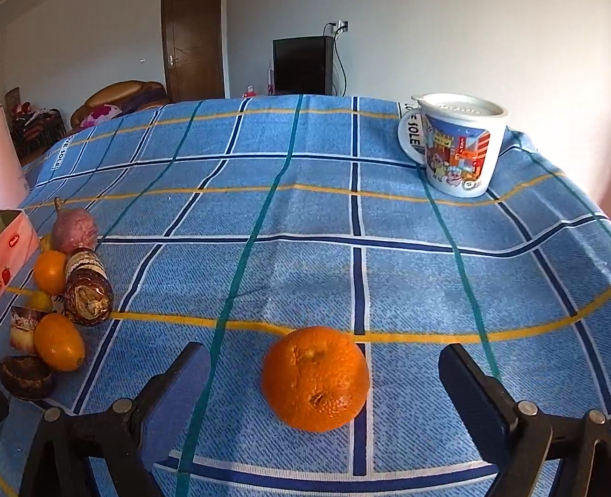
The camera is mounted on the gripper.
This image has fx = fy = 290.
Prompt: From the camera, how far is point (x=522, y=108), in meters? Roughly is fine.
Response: 0.67

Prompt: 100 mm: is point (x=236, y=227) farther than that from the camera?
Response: Yes.

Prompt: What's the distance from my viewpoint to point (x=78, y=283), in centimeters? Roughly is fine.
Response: 14

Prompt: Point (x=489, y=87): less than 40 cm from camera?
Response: No.

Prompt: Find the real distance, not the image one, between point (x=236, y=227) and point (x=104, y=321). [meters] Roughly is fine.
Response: 0.13

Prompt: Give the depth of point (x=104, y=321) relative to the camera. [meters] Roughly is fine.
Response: 0.16

